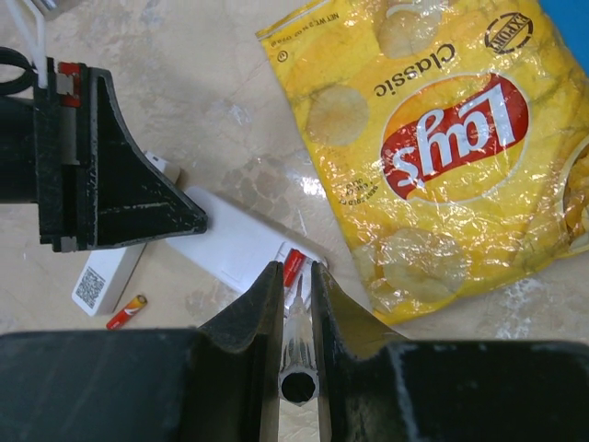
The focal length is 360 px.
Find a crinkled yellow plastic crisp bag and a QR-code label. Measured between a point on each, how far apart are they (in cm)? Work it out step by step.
Crinkled yellow plastic crisp bag: at (440, 110), depth ≈ 22.3 cm
QR-code label: at (90, 285), depth ≈ 31.2 cm
Offset across the image ≈ 29.6 cm
Depth offset = 31.2 − 22.3 = 8.9 cm
Total distance = √(offset across the image² + depth offset²) = √(29.6² + 8.9²) = 30.9 cm
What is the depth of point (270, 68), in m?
0.296
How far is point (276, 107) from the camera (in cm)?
29.0
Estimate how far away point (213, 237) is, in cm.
27.6
